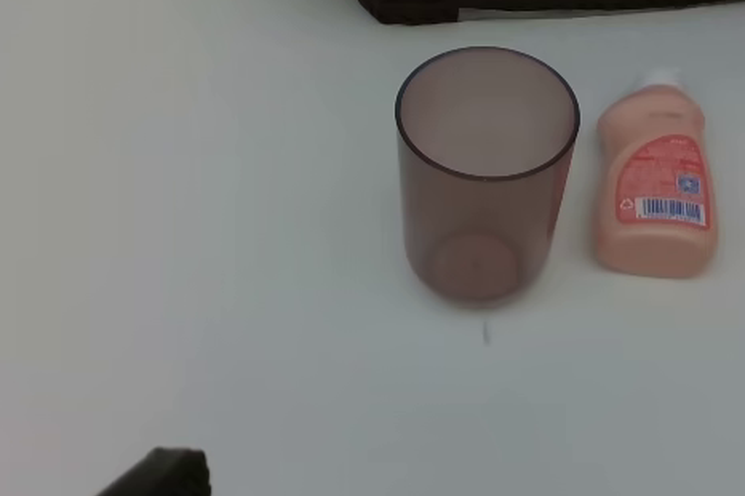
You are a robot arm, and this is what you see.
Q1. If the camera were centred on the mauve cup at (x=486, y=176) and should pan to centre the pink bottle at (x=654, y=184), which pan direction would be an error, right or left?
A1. Left

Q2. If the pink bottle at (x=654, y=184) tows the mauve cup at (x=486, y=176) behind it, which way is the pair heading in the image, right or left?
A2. Right

